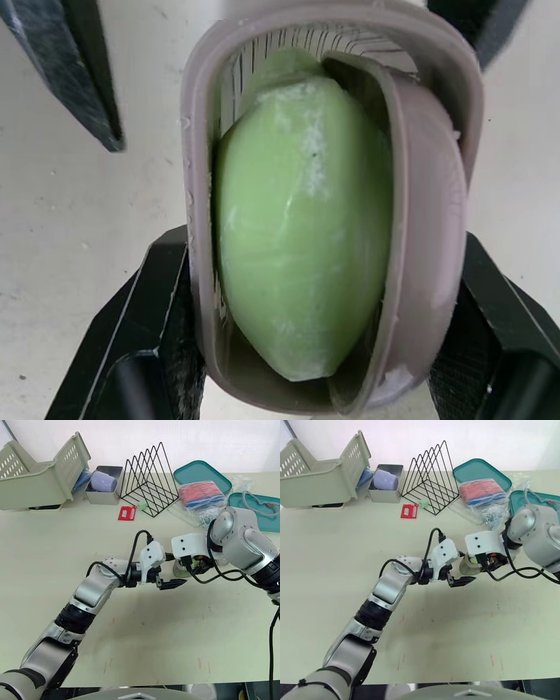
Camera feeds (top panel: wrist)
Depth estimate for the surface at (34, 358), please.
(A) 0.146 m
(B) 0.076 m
(A) 0.146 m
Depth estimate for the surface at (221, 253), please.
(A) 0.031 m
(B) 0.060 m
(B) 0.060 m
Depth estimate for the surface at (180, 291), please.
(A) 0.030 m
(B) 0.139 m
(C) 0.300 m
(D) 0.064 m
(D) 0.064 m
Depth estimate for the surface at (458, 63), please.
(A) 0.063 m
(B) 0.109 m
(A) 0.063 m
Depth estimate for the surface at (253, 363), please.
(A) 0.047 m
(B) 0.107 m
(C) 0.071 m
(C) 0.071 m
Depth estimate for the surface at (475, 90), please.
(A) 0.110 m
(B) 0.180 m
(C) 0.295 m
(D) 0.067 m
(D) 0.067 m
